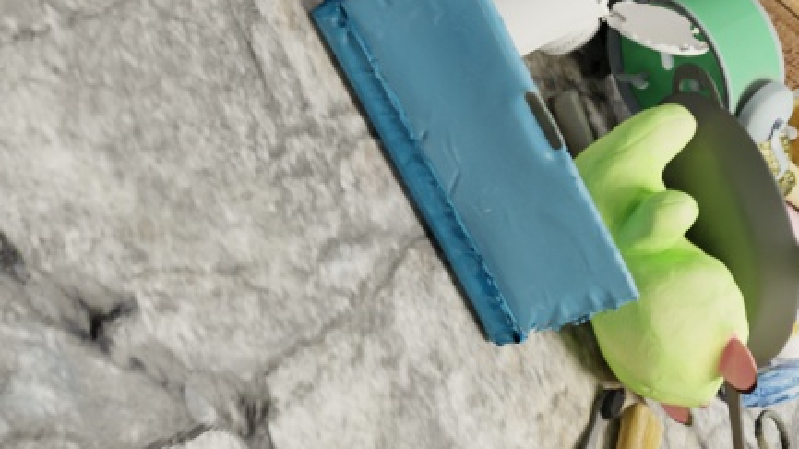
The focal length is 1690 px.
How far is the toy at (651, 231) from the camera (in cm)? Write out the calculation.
Edges: (608, 131), (687, 422)
Physical size ~ 19.5 cm
Size in the image = sqrt((687 - 608)**2 + (422 - 131)**2) = 302 px
Distance = focal length * physical size / size in the image = 1690 * 19.5 / 302 = 109.1 cm
